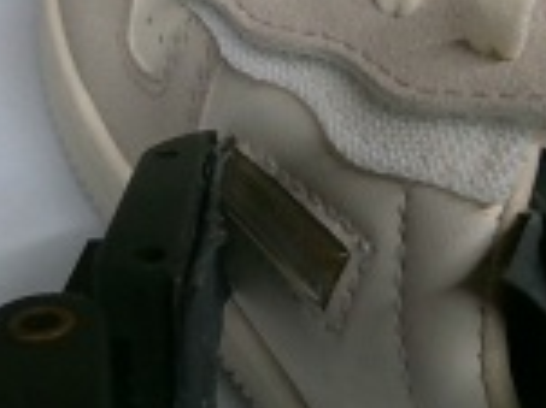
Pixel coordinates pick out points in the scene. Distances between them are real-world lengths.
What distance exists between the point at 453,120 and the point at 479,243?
1.3 cm

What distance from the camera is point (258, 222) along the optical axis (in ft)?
0.31

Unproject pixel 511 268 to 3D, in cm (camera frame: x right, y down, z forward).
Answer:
(2.4, 0.7, 7.9)

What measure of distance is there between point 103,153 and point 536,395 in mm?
71

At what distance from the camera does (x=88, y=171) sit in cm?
13.4

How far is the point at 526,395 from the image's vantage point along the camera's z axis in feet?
0.27

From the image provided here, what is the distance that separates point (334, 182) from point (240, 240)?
0.056 feet

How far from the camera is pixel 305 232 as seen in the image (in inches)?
3.51

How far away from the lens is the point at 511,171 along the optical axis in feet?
0.27

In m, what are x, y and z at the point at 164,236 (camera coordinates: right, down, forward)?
(-0.011, 0.003, 0.078)

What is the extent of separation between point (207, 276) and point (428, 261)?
2.3cm

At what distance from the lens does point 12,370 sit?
64mm

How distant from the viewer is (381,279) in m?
0.08

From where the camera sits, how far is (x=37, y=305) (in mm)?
71

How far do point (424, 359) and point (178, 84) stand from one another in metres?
0.05

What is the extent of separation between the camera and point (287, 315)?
0.10m

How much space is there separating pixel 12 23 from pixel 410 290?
0.11 meters

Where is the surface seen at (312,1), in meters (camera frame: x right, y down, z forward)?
(0.005, -0.024, 0.090)
